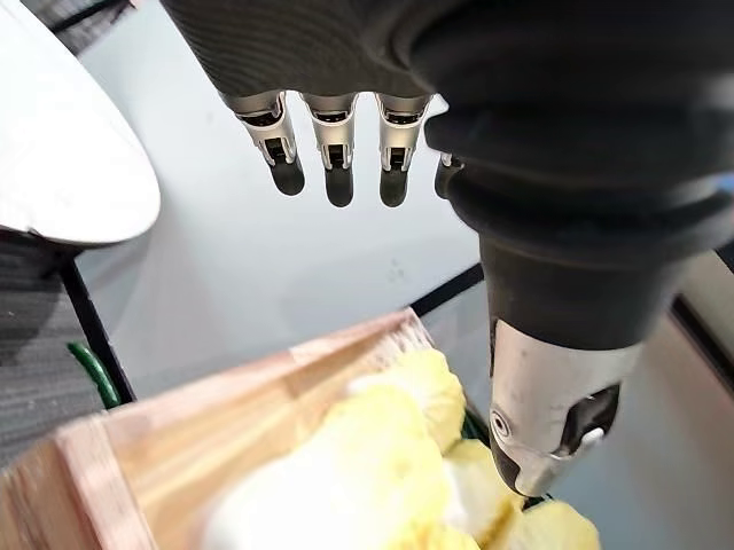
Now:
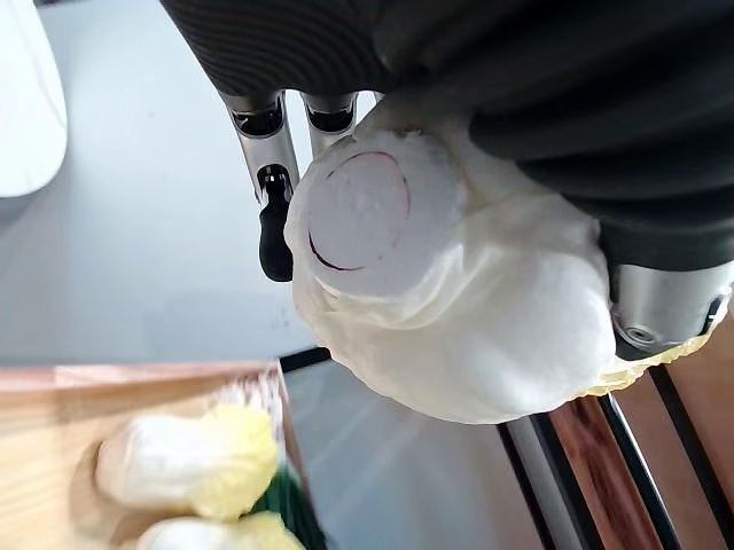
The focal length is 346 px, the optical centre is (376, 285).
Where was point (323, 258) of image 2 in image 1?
moved
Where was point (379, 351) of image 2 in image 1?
moved
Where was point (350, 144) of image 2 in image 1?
moved
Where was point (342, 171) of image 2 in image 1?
moved
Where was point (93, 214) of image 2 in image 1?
[202, 230]
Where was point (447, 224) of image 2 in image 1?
out of view
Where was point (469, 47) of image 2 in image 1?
on the gripper
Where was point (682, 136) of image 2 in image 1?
on the gripper
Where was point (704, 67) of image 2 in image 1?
on the gripper
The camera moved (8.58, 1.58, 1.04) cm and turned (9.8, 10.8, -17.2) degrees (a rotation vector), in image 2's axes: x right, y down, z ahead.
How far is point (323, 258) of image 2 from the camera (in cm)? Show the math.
Match in image 1: it moved, so can't triangulate
Estimated depth ≈ 8.3 cm
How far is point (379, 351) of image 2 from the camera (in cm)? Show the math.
Match in image 1: it moved, so can't triangulate
Estimated depth ≈ 8.7 cm
